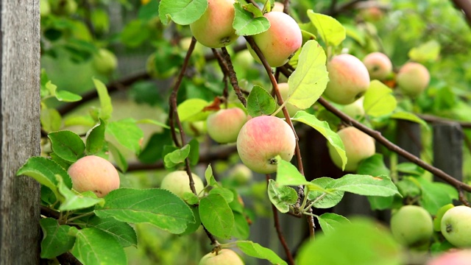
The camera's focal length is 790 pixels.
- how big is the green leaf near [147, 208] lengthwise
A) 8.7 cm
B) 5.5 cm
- A
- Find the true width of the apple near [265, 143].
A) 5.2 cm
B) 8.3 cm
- A
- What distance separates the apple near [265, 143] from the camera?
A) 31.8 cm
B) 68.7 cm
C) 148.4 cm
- B
